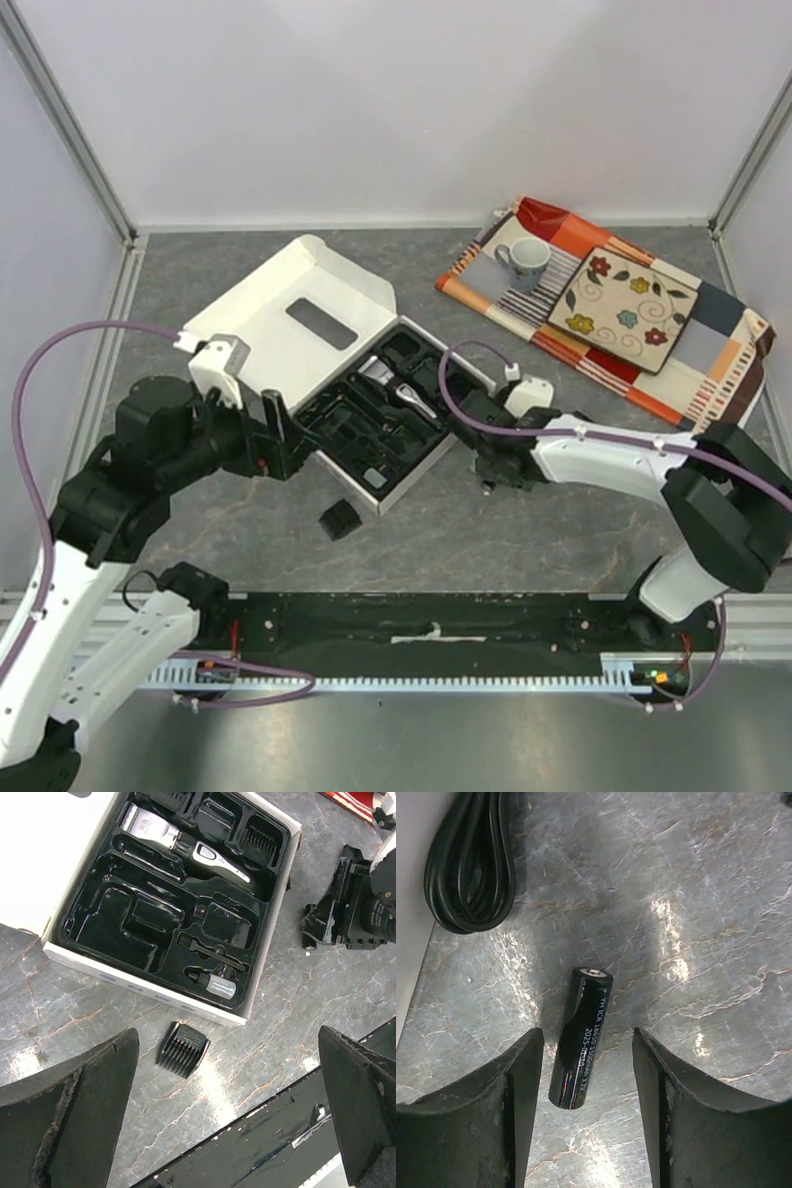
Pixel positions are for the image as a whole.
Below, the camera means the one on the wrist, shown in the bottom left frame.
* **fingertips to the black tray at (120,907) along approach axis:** 218 mm
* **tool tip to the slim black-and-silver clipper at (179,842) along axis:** 271 mm
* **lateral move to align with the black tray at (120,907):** 120 mm to the left
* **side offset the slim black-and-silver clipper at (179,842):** 55 mm to the left
